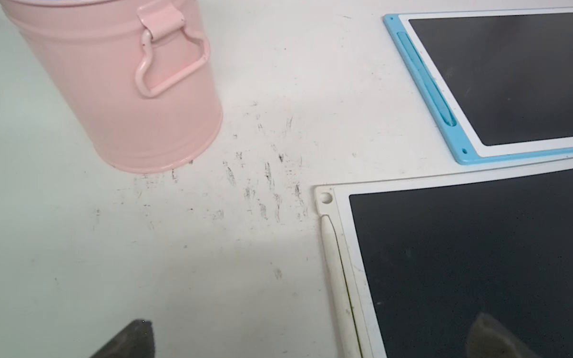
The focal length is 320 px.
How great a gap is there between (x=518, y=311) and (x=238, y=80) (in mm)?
249

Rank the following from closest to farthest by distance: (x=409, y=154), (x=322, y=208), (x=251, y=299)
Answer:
(x=251, y=299) → (x=322, y=208) → (x=409, y=154)

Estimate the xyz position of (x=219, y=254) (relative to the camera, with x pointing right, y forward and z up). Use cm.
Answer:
(-3.9, 19.7, -4.1)

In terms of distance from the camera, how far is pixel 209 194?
0.715 feet

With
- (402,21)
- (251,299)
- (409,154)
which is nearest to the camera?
(251,299)

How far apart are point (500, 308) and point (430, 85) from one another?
175 mm

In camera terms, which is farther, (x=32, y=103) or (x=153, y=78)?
(x=32, y=103)

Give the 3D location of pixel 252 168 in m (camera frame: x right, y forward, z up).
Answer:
(-0.023, 0.229, 0.008)

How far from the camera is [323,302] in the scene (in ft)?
0.594

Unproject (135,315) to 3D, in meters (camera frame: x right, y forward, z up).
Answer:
(-0.078, 0.181, -0.066)

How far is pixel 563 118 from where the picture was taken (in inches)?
9.72

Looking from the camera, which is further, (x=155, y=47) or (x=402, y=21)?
(x=402, y=21)

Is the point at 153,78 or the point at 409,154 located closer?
the point at 153,78

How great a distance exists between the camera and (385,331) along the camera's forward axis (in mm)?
171

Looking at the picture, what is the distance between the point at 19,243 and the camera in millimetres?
205

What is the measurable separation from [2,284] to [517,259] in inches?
11.58

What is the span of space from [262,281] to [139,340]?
96 millimetres

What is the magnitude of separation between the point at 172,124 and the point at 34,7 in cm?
8.2

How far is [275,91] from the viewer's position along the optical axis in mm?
271

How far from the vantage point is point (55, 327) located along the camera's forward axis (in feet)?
0.589

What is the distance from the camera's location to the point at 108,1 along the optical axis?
0.441 feet

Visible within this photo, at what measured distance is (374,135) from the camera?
0.244 m

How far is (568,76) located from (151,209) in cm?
37.3
